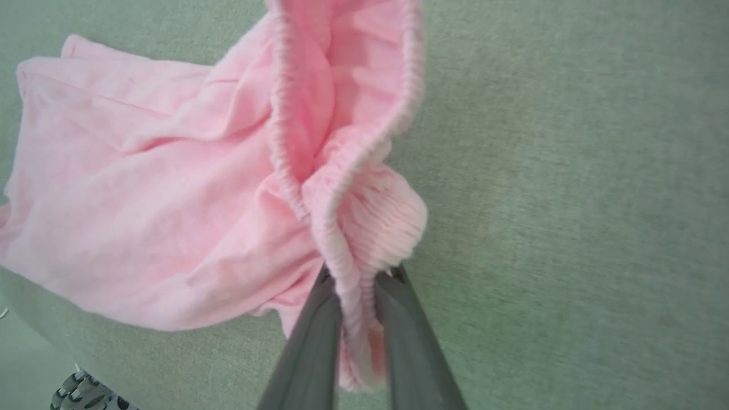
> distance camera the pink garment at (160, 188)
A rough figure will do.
153 mm
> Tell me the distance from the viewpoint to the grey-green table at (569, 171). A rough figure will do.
120 mm
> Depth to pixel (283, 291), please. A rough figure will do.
131 mm
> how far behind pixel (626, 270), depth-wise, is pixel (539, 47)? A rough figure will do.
24 mm
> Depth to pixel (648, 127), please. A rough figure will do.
117 mm
